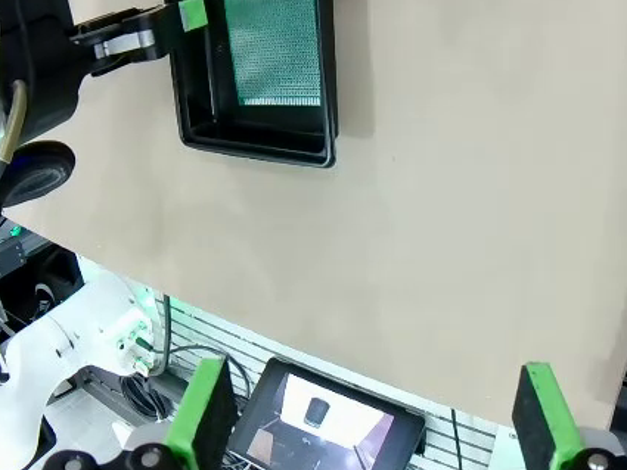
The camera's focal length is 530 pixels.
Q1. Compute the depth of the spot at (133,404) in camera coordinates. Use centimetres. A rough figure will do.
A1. Approx. 109 cm

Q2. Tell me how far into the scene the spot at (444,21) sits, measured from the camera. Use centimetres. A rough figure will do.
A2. Approx. 28 cm

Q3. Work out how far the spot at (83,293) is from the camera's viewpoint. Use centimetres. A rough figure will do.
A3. Approx. 87 cm

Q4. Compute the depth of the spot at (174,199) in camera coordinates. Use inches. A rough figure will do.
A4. Approx. 19 in

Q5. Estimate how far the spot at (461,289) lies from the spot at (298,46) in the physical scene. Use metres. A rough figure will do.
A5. Approx. 0.20 m

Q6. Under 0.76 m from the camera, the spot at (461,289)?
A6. Yes

